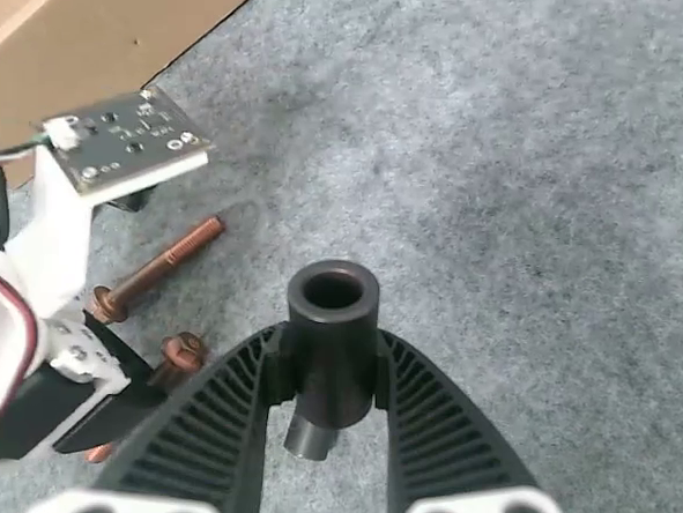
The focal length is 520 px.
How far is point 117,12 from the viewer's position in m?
0.248

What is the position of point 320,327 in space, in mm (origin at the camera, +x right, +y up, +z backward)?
(-4, -15, -107)

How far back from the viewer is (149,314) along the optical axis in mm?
258

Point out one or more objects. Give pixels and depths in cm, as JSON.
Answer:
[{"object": "sleeve", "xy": [333, 335], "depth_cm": 10.8}]

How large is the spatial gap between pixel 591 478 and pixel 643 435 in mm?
23

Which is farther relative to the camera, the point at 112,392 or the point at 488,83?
the point at 488,83

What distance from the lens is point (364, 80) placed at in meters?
0.246

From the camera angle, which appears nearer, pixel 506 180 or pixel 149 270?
pixel 506 180

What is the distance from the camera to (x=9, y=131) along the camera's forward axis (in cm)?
27.2

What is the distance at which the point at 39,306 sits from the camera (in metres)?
0.149

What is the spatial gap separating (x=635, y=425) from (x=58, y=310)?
0.189 metres

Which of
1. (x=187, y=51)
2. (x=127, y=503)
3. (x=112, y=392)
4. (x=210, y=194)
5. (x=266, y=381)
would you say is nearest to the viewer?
(x=127, y=503)

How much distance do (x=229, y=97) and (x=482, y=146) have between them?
13.3 centimetres

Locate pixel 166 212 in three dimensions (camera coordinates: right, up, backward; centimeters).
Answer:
(-8.8, 2.3, -26.8)

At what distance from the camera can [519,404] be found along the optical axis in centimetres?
19.2

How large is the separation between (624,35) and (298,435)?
20.7cm

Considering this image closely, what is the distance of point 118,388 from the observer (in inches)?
7.15

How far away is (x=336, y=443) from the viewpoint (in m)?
0.213
